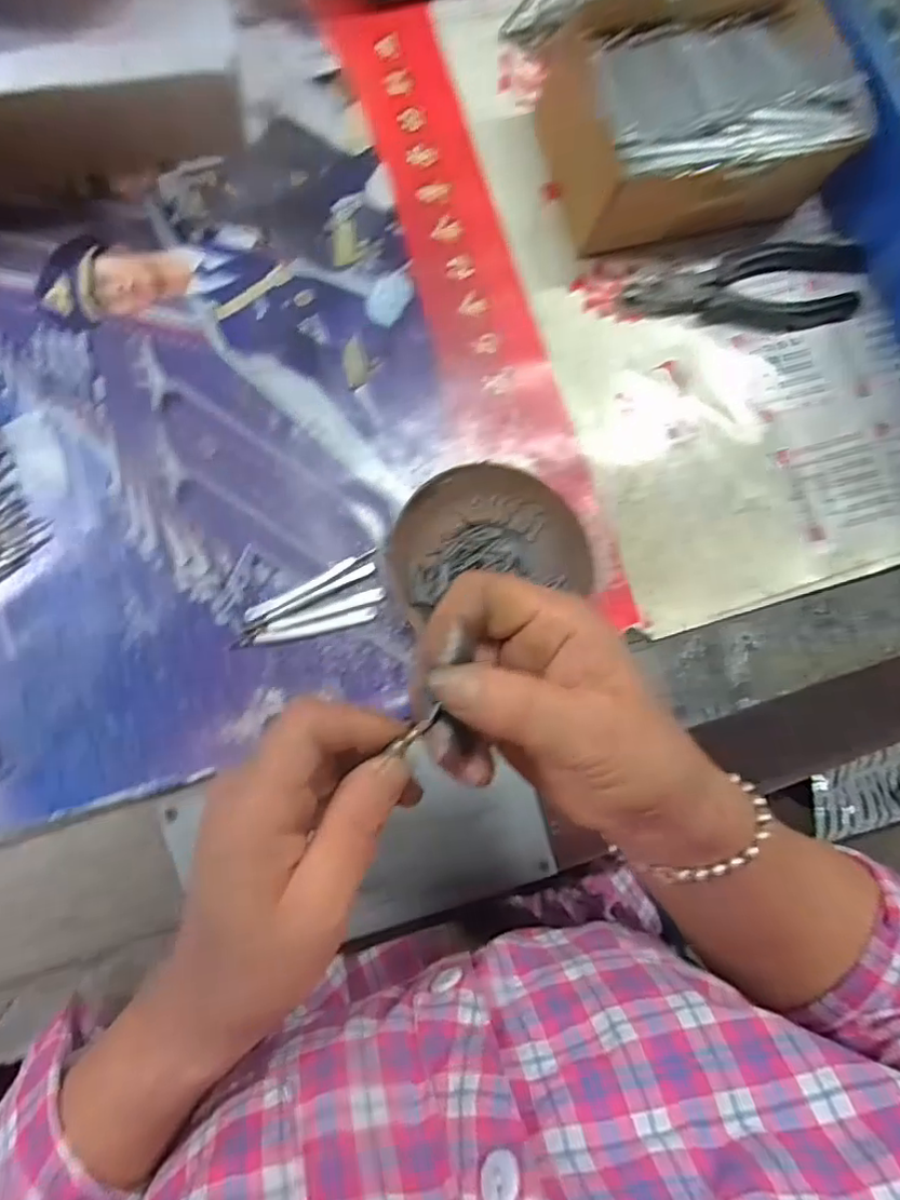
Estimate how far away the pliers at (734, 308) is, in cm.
42.6
